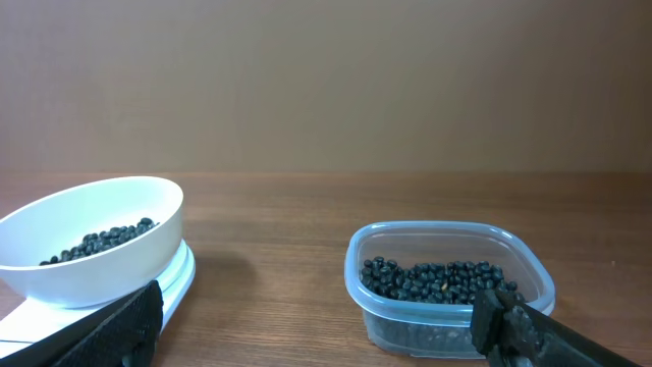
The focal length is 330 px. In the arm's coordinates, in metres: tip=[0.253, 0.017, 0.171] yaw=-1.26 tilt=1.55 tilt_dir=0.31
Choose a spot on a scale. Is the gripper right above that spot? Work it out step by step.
Scale: pixel (35, 320)
Spot straight below the gripper: below the image
Error right in the image ≈ -0.272 m
Error up in the image ≈ 0.145 m
Image right, in the arm's axes = (cos(yaw), sin(yaw)) = (cos(-1.26), sin(-1.26)) = (0.306, -0.952)
Image up, in the arm's axes = (-sin(yaw), cos(yaw)) = (0.952, 0.306)
Move = error right · image right + error up · image up = -0.272 · (0.306, -0.952) + 0.145 · (0.952, 0.306) = (0.055, 0.303) m
Goal = tip + move = (0.253, 0.017) + (0.055, 0.303) = (0.308, 0.320) m
Distance to move = √(0.055² + 0.303²) = 0.308 m
Lined up (within 0.02 m)? 0.308 ≥ 0.02, so no
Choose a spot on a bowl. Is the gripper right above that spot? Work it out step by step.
Bowl: pixel (44, 228)
Spot straight below the gripper: below the image
Error right in the image ≈ -0.299 m
Error up in the image ≈ 0.218 m
Image right, in the arm's axes = (cos(yaw), sin(yaw)) = (cos(-1.26), sin(-1.26)) = (0.306, -0.952)
Image up, in the arm's axes = (-sin(yaw), cos(yaw)) = (0.952, 0.306)
Move = error right · image right + error up · image up = -0.299 · (0.306, -0.952) + 0.218 · (0.952, 0.306) = (0.116, 0.351) m
Goal = tip + move = (0.253, 0.017) + (0.116, 0.351) = (0.369, 0.368) m
Distance to move = √(0.116² + 0.351²) = 0.370 m
Lined up (within 0.02 m)? 0.370 ≥ 0.02, so no
